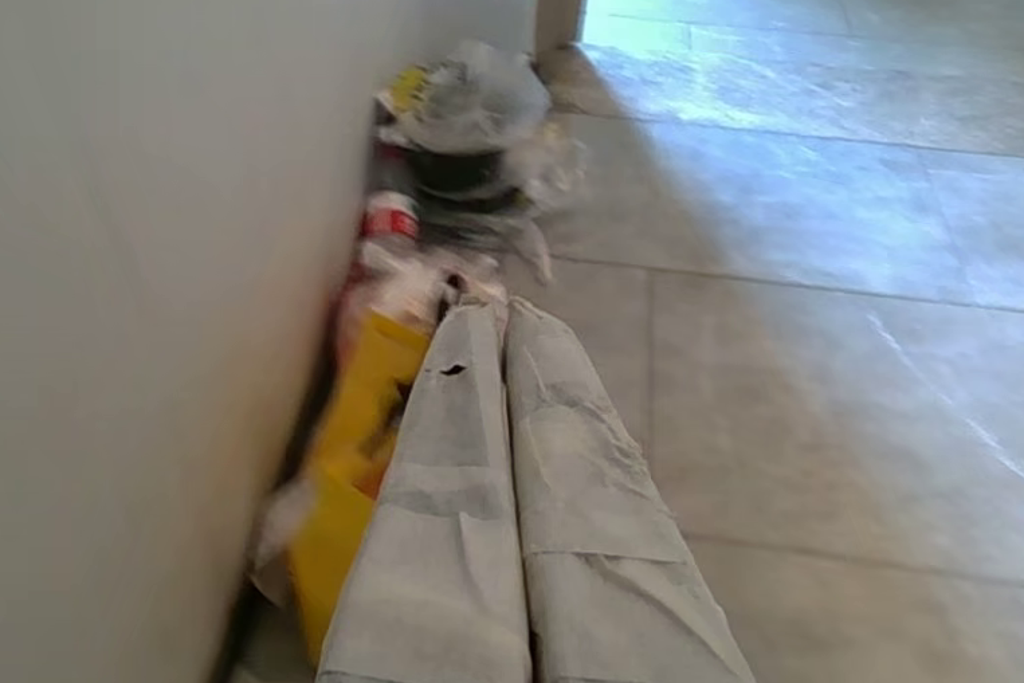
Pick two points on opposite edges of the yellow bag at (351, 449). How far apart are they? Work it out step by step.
Real size ≈ 25.6 cm
Edges: (298, 609), (394, 323)
Size in pixels = √((394 - 298)² + (609 - 323)²) = 302 px
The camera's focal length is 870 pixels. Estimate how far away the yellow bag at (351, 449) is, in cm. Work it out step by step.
Distance = focal length · real size / size in pixels = 870 · 25.6 / 302 = 73.7 cm
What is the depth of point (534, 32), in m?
1.377
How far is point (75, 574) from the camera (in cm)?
49.4
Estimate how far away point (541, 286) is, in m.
1.139
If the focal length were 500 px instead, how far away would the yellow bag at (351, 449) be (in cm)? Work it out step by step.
Distance = focal length · real size / size in pixels = 500 · 25.6 / 302 = 42.4 cm
